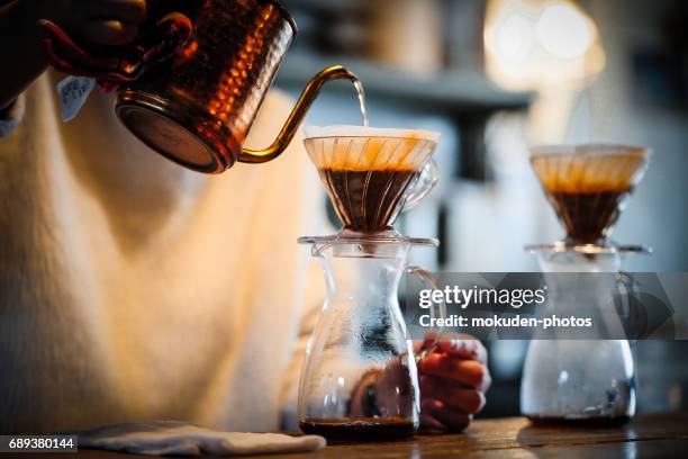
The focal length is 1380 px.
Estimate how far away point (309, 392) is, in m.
1.192
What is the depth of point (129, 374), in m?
1.557
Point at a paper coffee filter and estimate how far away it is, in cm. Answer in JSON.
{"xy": [369, 147], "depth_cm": 117.8}
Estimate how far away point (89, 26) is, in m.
1.116
